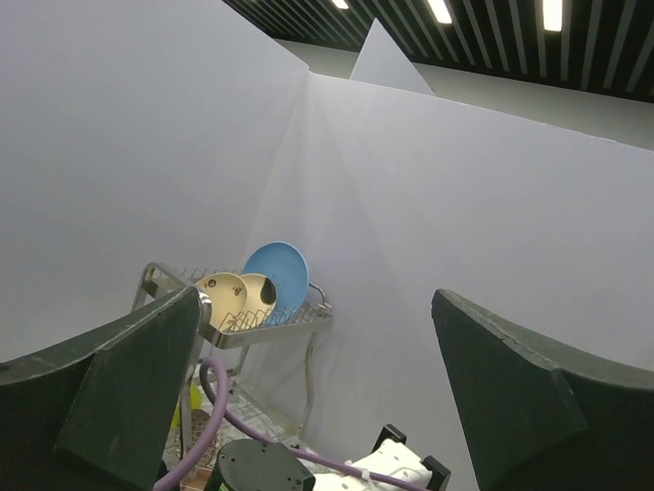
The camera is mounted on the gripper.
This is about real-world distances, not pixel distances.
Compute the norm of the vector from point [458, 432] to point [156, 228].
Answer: 0.868 meters
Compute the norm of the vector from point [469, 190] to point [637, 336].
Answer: 0.429 meters
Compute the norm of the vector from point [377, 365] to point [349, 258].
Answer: 0.283 meters
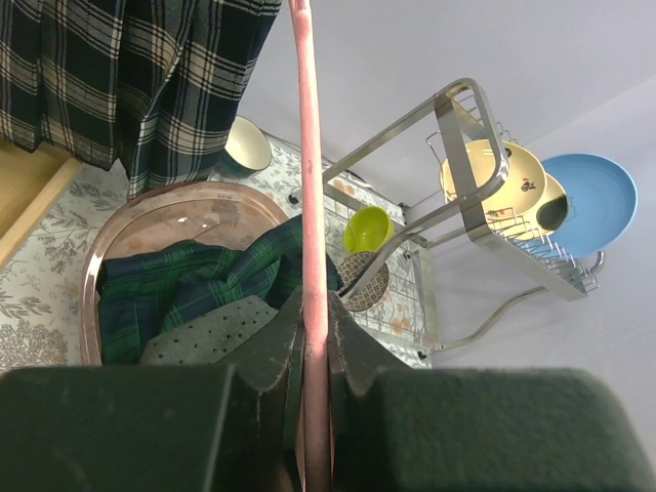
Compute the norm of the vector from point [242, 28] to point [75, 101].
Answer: 0.207 meters
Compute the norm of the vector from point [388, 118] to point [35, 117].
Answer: 0.671 meters
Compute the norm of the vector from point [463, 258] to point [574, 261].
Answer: 0.373 meters
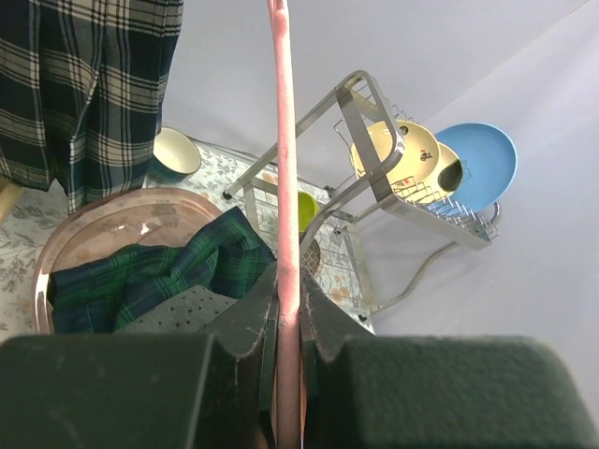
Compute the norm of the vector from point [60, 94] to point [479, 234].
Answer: 0.727 meters
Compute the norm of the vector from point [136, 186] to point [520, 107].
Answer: 0.848 meters
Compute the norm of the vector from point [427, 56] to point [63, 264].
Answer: 0.839 meters
